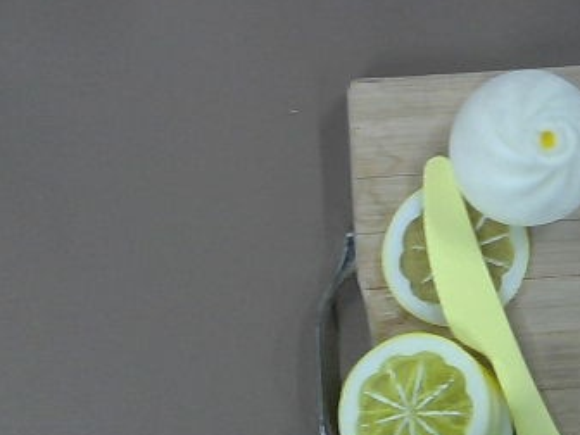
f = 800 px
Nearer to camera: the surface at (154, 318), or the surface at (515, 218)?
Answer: surface at (515, 218)
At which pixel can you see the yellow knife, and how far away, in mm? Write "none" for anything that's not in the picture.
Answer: (484, 342), 310 millimeters
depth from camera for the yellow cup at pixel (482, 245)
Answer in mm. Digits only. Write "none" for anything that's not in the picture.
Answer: none
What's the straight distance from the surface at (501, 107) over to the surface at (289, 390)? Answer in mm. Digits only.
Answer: 146
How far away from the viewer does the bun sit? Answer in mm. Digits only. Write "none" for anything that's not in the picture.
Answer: 281
